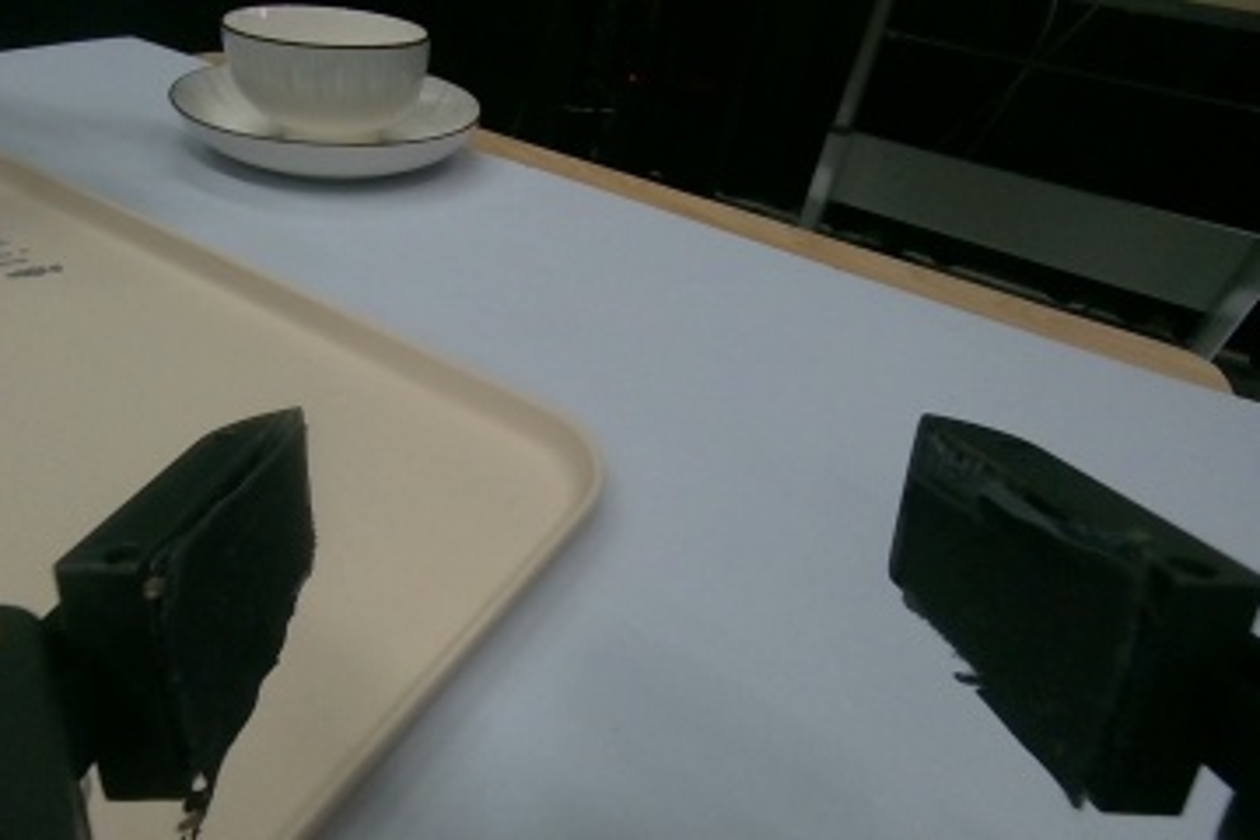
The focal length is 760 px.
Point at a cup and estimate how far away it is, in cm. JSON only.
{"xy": [323, 61], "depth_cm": 38.9}
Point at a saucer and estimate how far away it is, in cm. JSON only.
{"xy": [397, 152], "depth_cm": 40.7}
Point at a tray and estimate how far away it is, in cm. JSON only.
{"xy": [26, 341], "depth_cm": 27.5}
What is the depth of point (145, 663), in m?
0.064
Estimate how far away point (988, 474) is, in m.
0.078
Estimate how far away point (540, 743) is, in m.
0.177
